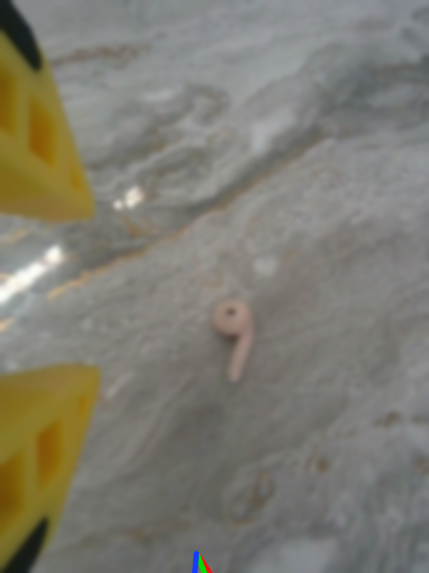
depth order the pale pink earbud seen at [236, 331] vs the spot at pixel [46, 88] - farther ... the pale pink earbud seen at [236, 331]
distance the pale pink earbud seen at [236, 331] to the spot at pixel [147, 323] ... 1.5 in
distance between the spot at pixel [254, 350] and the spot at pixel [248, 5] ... 8.8 in
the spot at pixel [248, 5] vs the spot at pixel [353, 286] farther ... the spot at pixel [248, 5]
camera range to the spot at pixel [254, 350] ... 5.8 in
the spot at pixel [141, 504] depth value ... 5.0 in
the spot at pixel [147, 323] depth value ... 5.9 in
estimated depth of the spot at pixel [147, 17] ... 8.5 in
